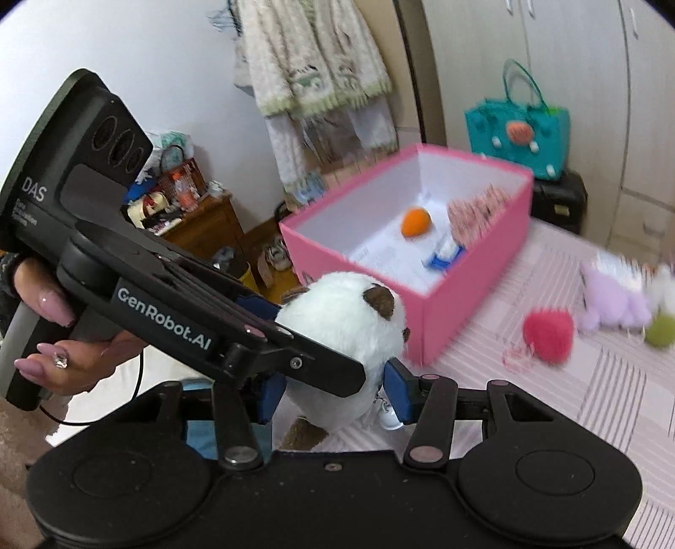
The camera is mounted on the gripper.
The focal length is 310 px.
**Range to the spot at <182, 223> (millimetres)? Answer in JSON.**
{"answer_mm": 1172}

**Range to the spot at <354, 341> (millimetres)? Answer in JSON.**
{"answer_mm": 145}

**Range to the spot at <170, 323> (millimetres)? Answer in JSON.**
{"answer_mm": 91}

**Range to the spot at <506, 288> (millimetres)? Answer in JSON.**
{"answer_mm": 353}

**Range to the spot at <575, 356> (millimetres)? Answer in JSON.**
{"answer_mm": 260}

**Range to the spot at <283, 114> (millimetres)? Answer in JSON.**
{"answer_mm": 1023}

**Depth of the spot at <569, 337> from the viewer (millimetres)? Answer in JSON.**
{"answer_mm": 244}

